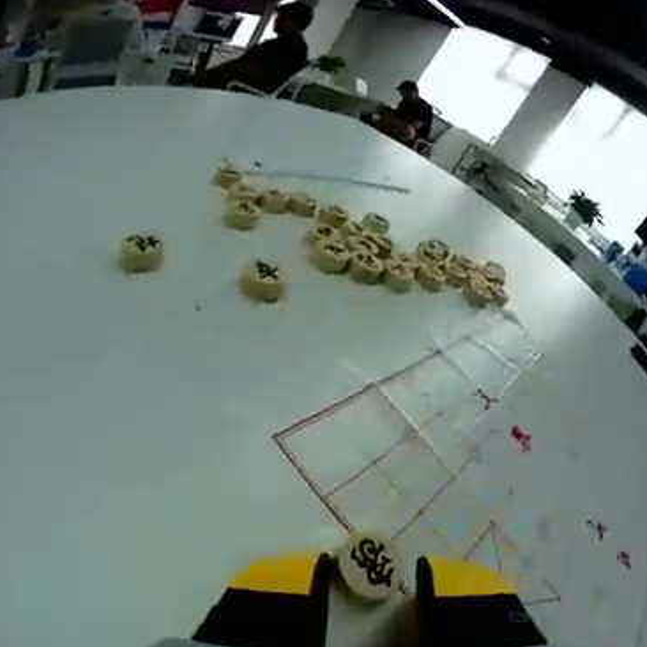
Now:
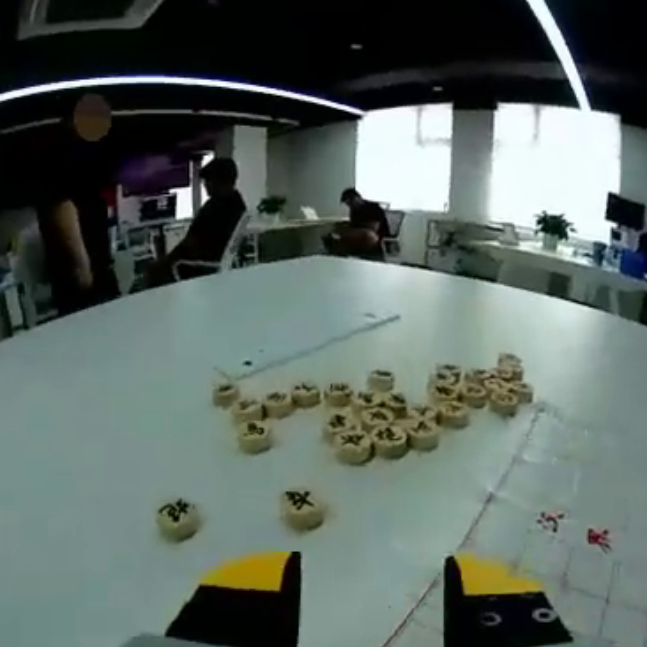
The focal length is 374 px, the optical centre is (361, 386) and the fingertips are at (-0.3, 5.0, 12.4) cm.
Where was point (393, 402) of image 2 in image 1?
[381, 241]
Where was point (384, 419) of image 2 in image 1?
[368, 248]
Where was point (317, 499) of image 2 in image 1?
[282, 277]
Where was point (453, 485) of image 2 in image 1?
[408, 327]
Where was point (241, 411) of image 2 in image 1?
[238, 192]
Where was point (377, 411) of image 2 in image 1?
[364, 240]
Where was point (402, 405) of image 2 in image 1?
[388, 247]
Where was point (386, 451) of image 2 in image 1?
[359, 273]
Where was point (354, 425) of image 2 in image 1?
[339, 240]
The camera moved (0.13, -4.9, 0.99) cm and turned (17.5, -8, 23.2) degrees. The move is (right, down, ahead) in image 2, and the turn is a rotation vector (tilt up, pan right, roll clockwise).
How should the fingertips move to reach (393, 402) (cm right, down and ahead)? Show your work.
Match in image 1: (381, 241)
Lens distortion: too large to triangulate
Estimated depth ≈ 31.8 cm
Right of the camera = (x - centre x) × depth / focal length = (393 - 361) × 31.8 / 374 = 2.7 cm
Down from the camera = (y - centre y) × depth / focal length = (402 - 386) × 31.8 / 374 = 1.4 cm
From the fingertips = (right, down, depth) - fingertips = (2.7, 1.4, 31.8) - (-0.3, 5.0, 12.4) = (3.0, -3.6, 19.4) cm
If I closed now, would that point be between the fingertips? no
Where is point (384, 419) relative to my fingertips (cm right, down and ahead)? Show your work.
Match in image 1: (368, 248)
Lens distortion: too large to triangulate
Estimated depth ≈ 29.7 cm
Right of the camera = (x - centre x) × depth / focal length = (384 - 361) × 29.7 / 374 = 1.8 cm
Down from the camera = (y - centre y) × depth / focal length = (419 - 386) × 29.7 / 374 = 2.6 cm
From the fingertips = (right, down, depth) - fingertips = (1.8, 2.6, 29.7) - (-0.3, 5.0, 12.4) = (2.1, -2.4, 17.3) cm
If I closed now, would that point be between the fingertips? no
